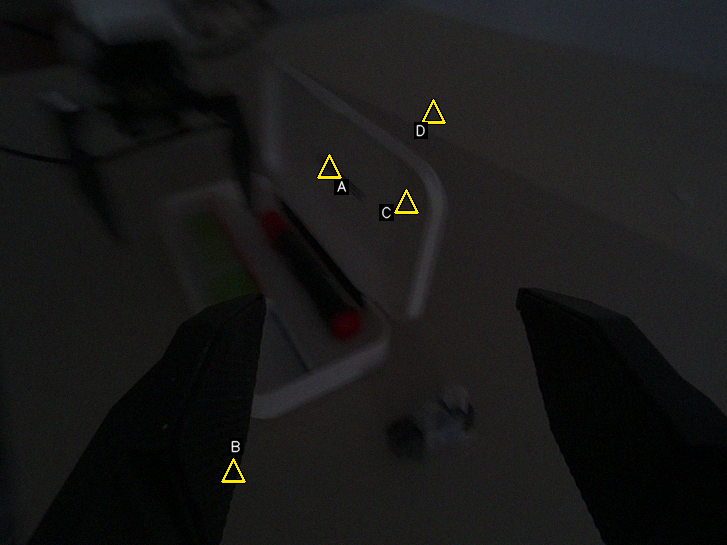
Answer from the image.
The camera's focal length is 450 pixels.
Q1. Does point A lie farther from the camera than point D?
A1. no

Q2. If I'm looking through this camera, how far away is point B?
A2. approx. 0.077 meters

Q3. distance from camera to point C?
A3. approx. 0.203 meters

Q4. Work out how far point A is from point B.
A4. approx. 0.207 meters

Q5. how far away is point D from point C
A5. approx. 0.329 meters

